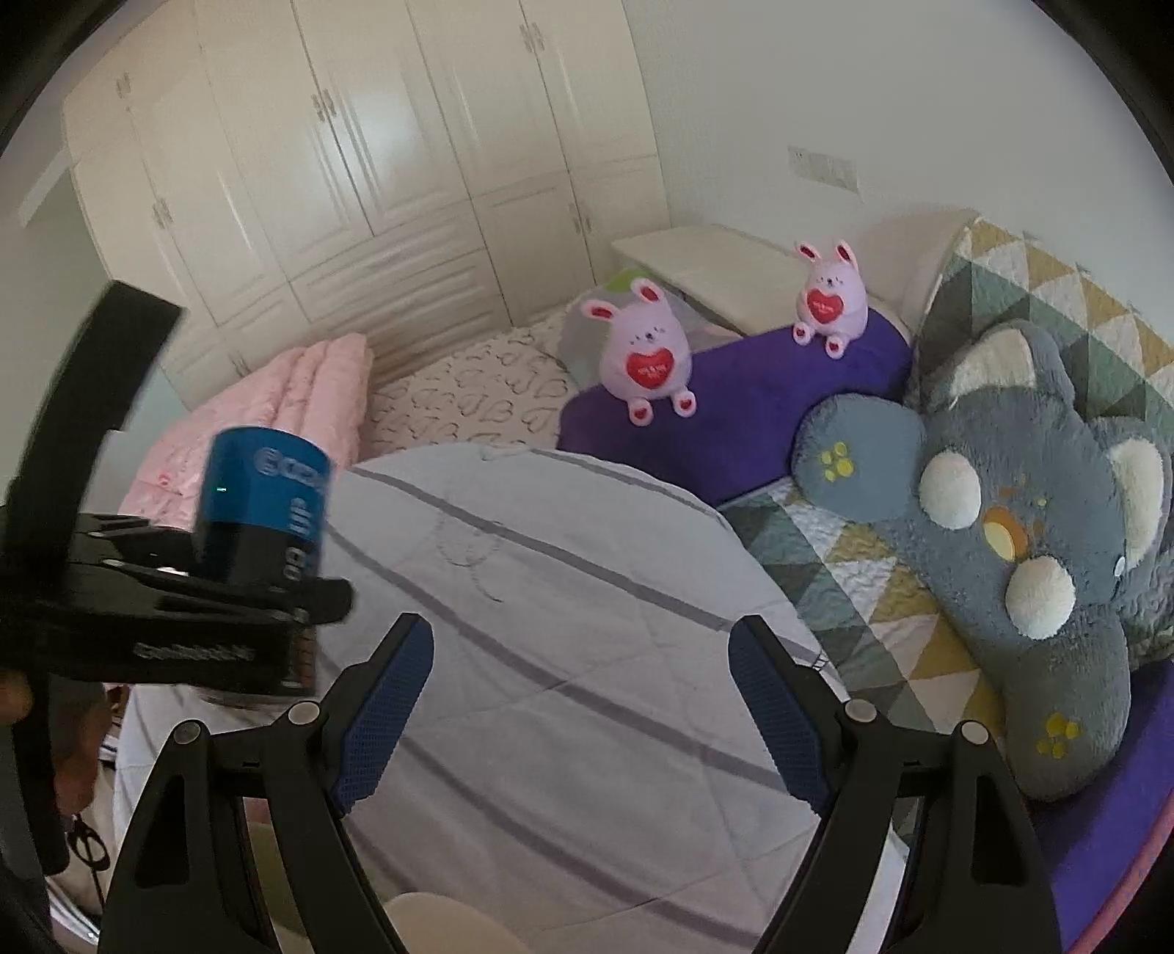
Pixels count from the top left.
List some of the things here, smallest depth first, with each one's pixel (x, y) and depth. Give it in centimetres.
1. white round object: [950, 488], 39.8 cm
2. pink rabbit plush toy: [646, 356], 49.6 cm
3. pink rabbit plush toy: [832, 304], 51.9 cm
4. purple sofa: [753, 395], 54.8 cm
5. white wall socket: [804, 164], 80.7 cm
6. pink quilt: [317, 392], 104.0 cm

